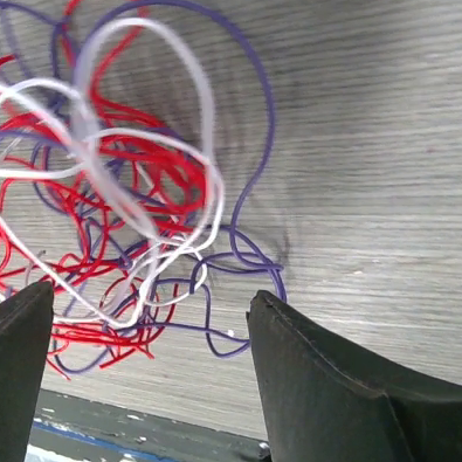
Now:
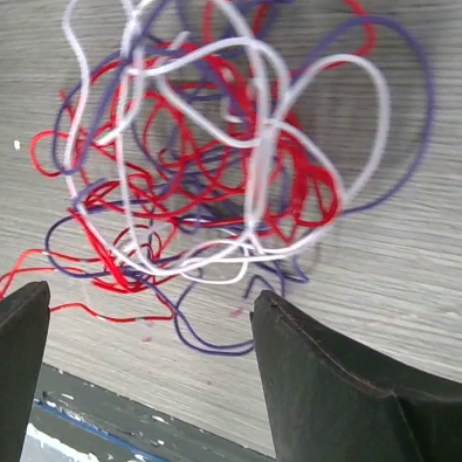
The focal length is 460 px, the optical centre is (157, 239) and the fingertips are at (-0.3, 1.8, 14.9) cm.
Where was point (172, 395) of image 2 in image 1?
[137, 393]
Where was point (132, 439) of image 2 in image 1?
[117, 439]
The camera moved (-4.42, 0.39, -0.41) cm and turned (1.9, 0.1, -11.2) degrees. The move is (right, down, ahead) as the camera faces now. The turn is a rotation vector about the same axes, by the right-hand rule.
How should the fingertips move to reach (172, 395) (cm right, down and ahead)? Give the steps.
In image 1: (137, 393)
Lens distortion: small
Corrected for the turn = (137, 393) rotated by (-1.9, -0.1, 11.2) degrees = (105, 403)
Disparity in x = 105 − 172 = -67 px
Pixels from centre = 105 − 157 = -52 px
Depth = (focal length × move right − pixels from centre × move ahead) ÷ disparity = (460 × (-4.42) − (-52) × (-0.41)) ÷ (-67) = (-2033.2 − 21.32) ÷ (-67) = -2054.52 ÷ (-67) = 30.7 cm
Right of the camera = (x − centre x) × depth ÷ focal length = (172 − 157) × 30.7 ÷ 460 = 1.0 cm
Down from the camera = (y − centre y) × depth ÷ focal length = (395 − 239) × 30.7 ÷ 460 = 10.4 cm
From the fingertips = (right, down, depth) − fingertips = (1.0, 10.4, 30.7) − (-0.3, 1.8, 14.9) = (1.3, 8.6, 15.8) cm
Between the fingers? no
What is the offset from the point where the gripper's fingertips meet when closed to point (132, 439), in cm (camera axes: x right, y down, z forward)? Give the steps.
In image 1: (117, 439)
Lens distortion: small
Corrected for the turn = (117, 439) rotated by (-1.9, -0.1, 11.2) degrees = (75, 445)
Disparity in x = 75 − 132 = -57 px
Pixels from centre = 75 − 157 = -82 px
Depth = (focal length × move right − pixels from centre × move ahead) ÷ disparity = (460 × (-4.42) − (-82) × (-0.41)) ÷ (-57) = (-2033.2 − 33.62) ÷ (-57) = -2066.82 ÷ (-57) = 36.3 cm
Right of the camera = (x − centre x) × depth ÷ focal length = (132 − 157) × 36.3 ÷ 460 = -2.0 cm
Down from the camera = (y − centre y) × depth ÷ focal length = (439 − 239) × 36.3 ÷ 460 = 15.8 cm
From the fingertips = (right, down, depth) − fingertips = (-2.0, 15.8, 36.3) − (-0.3, 1.8, 14.9) = (-1.7, 14.0, 21.4) cm
Between the fingers? no
